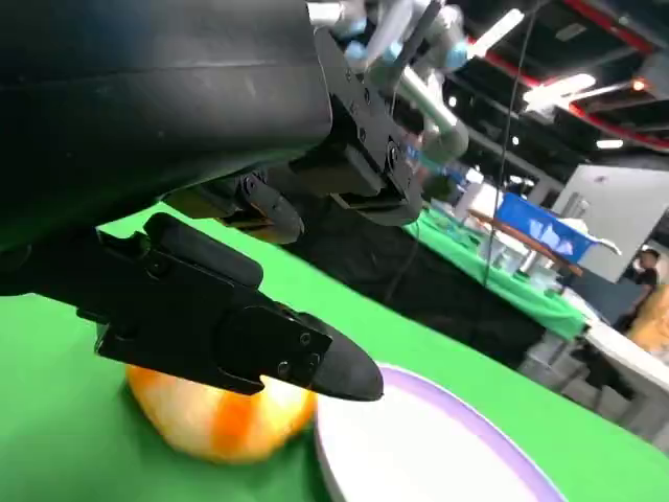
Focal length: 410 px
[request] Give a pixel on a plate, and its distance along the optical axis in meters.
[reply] column 438, row 459, 0.29 m
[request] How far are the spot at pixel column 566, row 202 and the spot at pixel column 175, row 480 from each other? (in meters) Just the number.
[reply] 1.66
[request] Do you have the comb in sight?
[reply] nope
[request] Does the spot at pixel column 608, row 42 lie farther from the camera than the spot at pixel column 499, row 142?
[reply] nope
